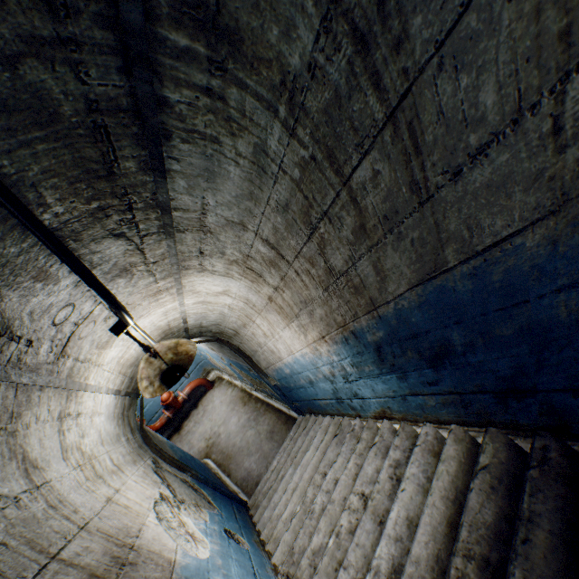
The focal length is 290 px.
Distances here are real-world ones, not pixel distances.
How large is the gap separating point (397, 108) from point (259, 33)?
430 mm

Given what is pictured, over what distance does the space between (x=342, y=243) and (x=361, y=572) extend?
2396 mm

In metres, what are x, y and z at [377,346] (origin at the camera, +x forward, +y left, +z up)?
(1.99, -0.61, -0.40)

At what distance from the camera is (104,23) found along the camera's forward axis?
24.7 inches

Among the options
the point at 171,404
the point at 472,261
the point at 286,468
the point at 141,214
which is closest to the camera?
the point at 472,261

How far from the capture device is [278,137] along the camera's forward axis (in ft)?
3.43

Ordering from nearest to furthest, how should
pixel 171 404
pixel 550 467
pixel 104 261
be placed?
pixel 104 261
pixel 550 467
pixel 171 404

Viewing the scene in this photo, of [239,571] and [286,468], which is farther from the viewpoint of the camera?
[286,468]

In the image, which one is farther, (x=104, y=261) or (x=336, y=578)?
(x=336, y=578)

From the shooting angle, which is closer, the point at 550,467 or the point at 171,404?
the point at 550,467

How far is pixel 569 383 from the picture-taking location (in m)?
1.26

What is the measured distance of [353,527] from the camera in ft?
8.10

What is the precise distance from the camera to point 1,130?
65 centimetres

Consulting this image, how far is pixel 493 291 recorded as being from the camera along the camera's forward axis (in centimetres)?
115

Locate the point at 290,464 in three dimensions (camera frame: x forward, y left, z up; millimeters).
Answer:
(4289, -20, -2594)

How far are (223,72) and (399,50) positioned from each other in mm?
478

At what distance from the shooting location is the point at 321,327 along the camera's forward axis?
7.43 ft

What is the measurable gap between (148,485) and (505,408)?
9.32ft

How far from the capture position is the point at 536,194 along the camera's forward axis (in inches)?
32.7

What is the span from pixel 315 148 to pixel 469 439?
87.4 inches

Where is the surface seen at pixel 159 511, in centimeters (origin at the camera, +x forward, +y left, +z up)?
(224, 100, -172)

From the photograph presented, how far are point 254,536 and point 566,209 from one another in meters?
4.31

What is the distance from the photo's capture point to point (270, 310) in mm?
2596
